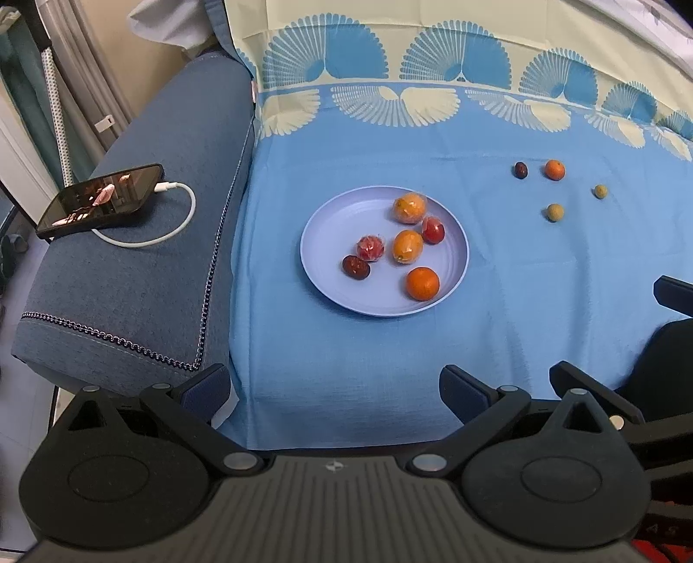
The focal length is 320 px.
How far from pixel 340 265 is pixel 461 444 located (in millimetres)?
325

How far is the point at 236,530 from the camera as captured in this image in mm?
40

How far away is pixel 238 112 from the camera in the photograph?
48.5cm

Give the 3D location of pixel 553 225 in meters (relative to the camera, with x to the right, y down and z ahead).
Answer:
(0.319, -0.093, 0.392)

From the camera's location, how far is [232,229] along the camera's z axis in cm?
42.2

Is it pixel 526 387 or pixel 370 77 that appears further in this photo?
pixel 370 77

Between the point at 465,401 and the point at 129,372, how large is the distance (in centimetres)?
23.5

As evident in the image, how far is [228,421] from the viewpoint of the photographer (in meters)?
0.287

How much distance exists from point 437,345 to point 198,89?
0.537 m

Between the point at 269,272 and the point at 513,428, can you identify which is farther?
the point at 269,272

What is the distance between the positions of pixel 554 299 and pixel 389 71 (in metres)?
0.562

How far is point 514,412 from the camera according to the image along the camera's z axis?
76mm

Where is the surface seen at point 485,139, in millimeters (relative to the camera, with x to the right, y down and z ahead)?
(274, -277, 509)

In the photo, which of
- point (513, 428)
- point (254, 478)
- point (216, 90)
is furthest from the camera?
point (216, 90)

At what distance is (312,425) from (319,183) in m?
0.347

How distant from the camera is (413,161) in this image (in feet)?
1.608

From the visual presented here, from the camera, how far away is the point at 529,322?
32.1 cm

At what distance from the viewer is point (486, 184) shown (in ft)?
1.468

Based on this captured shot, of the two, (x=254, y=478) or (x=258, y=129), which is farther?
(x=258, y=129)

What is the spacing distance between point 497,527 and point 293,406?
0.287 m

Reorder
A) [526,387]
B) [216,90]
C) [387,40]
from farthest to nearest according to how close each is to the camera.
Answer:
1. [387,40]
2. [216,90]
3. [526,387]

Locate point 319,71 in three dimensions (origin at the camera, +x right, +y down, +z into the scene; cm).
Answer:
(-3.9, -45.6, 56.4)

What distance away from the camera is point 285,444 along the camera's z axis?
288 millimetres
